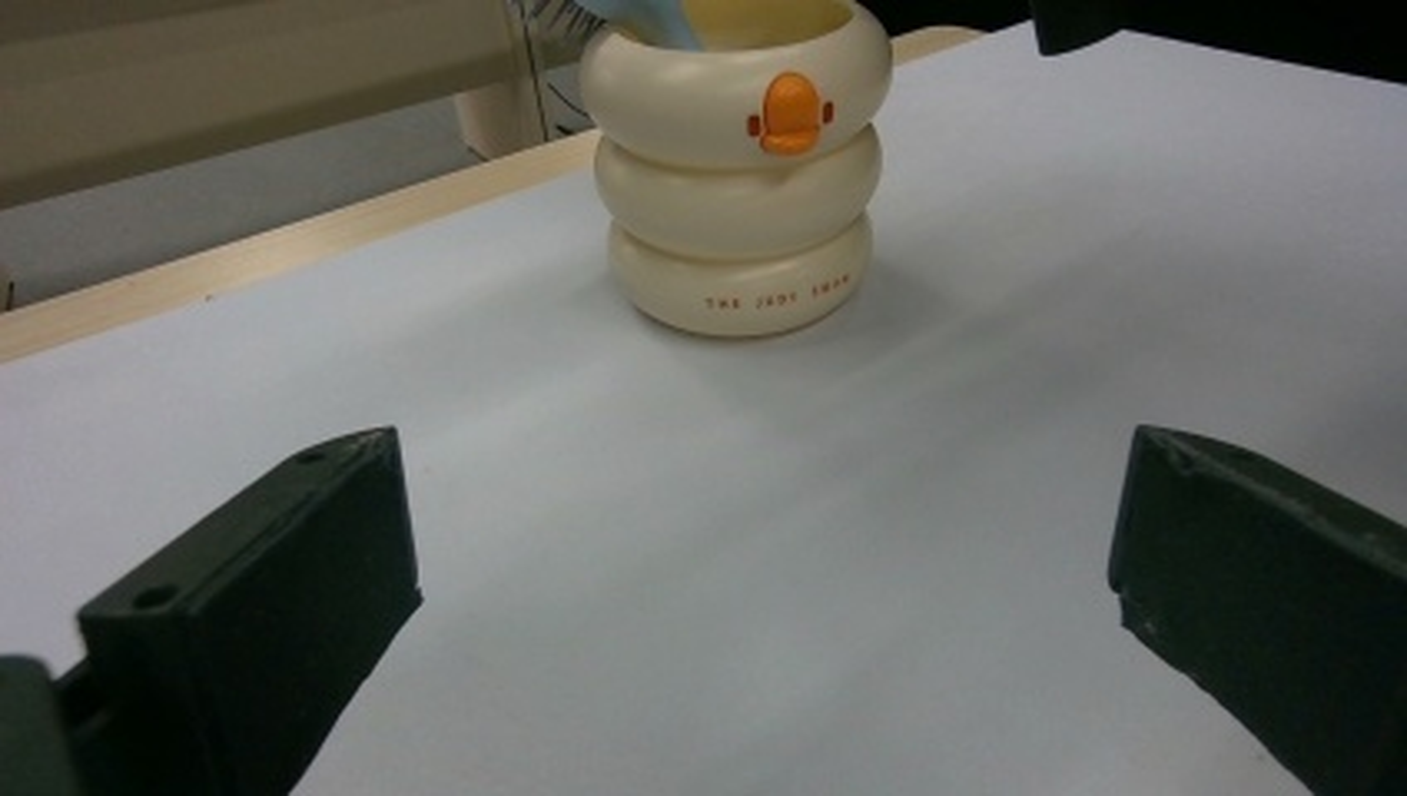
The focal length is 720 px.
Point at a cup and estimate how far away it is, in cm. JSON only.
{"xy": [735, 121], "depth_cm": 20.7}
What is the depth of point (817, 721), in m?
0.166
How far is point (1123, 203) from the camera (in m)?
0.338
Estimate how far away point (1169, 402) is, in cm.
23.9
